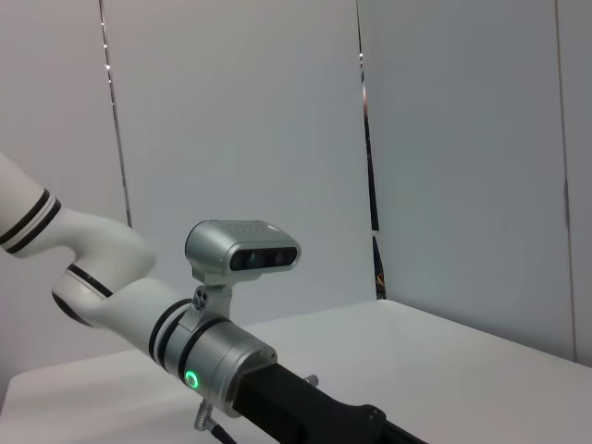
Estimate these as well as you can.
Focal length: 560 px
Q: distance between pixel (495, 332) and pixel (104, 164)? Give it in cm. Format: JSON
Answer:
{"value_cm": 59.0}
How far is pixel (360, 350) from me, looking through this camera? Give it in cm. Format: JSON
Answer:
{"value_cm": 73.6}
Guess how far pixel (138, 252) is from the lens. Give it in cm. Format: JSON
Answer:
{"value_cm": 50.0}
